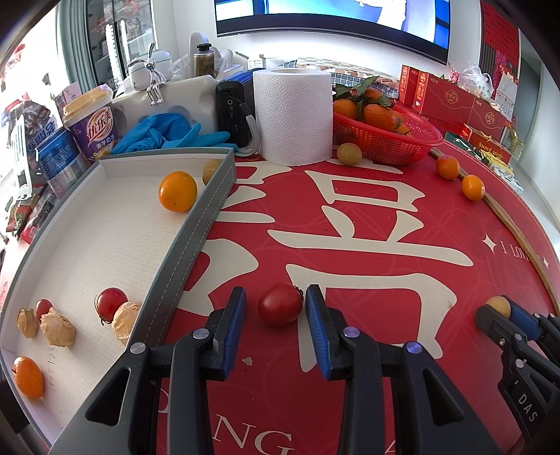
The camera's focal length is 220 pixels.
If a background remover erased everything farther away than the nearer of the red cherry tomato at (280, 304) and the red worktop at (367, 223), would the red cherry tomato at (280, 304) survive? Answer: yes
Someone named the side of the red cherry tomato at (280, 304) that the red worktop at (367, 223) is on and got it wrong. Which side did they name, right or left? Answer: left
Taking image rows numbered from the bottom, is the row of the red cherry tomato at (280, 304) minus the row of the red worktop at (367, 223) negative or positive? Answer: negative
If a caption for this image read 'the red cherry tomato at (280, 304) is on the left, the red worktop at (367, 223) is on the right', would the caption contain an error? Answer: no
